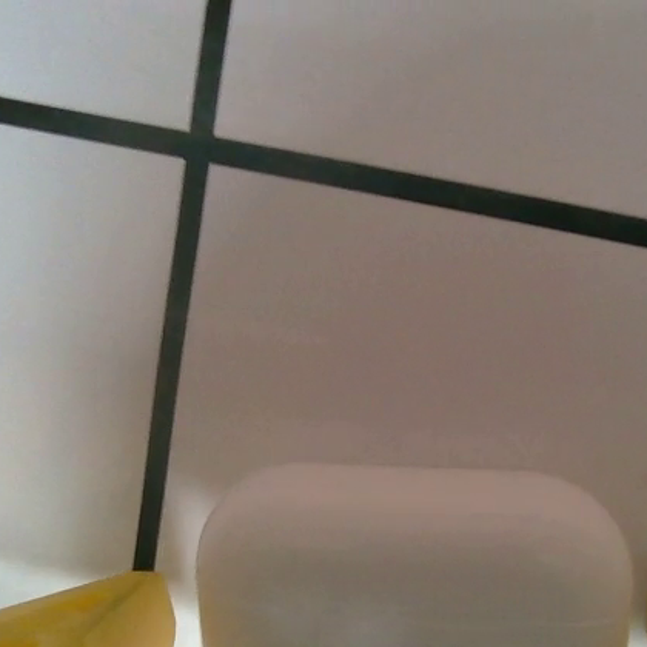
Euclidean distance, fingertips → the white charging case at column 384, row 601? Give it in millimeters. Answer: It measures 17 millimeters.
